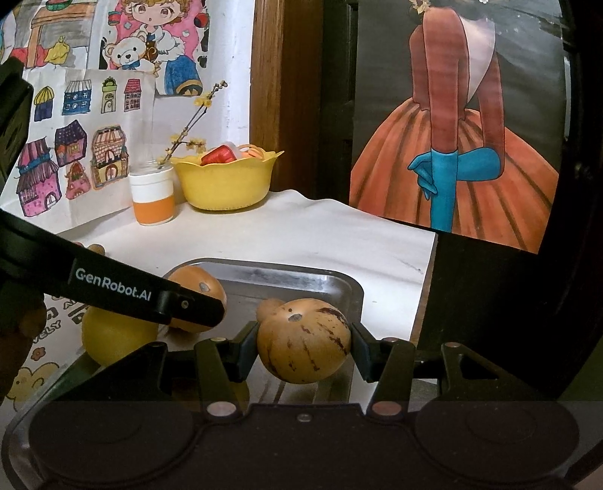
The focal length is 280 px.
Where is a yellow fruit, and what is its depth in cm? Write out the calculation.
Location: (304, 341)
Endpoints: (259, 356), (348, 326)
Span in pixels = √((348 - 259)² + (356 - 326)²) = 94 px
True span ≈ 4.2 cm
Distance from the camera = focal length × true span / span in pixels = 280 × 4.2 / 94 = 12.5 cm
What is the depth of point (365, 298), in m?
0.27
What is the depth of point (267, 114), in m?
0.56
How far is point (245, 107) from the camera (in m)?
0.58
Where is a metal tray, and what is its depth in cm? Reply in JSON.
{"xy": [248, 283], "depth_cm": 28.9}
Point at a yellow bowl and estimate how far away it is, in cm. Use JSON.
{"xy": [237, 184], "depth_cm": 45.4}
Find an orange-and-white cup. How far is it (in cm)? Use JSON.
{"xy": [151, 186], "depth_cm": 40.5}
